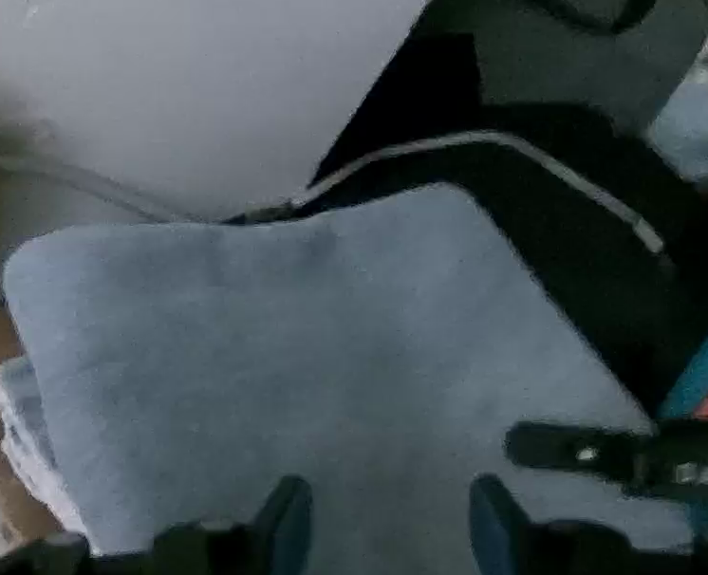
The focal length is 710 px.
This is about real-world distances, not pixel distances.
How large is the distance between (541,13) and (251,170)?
13.79 inches

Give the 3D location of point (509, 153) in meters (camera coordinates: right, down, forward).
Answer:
(0.121, -0.106, 0.538)

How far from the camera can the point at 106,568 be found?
9.0 centimetres

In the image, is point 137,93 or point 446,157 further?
point 446,157

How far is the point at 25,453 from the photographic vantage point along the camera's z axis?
18.7 centimetres

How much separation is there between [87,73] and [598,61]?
19.79 inches

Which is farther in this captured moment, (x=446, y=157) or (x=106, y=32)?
(x=446, y=157)

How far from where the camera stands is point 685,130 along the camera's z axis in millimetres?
699

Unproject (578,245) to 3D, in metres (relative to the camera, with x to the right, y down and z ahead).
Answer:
(0.165, -0.032, 0.501)

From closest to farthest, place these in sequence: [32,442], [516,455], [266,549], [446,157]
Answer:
[266,549]
[32,442]
[516,455]
[446,157]

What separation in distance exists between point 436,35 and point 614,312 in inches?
10.54

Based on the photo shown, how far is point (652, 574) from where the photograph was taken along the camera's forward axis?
0.084 metres

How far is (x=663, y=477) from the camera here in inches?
7.89

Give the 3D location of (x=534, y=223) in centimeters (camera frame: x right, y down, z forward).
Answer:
(13.2, -4.8, 50.4)

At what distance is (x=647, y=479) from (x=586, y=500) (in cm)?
4.5

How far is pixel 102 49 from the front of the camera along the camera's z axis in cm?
22.0

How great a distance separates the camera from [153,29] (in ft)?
0.756

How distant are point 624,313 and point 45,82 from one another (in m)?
0.381

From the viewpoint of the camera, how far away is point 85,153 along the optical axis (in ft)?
0.827

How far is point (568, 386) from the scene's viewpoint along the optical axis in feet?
0.904

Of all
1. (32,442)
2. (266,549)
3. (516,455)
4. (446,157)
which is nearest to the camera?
(266,549)

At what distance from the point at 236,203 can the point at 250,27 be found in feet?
0.354
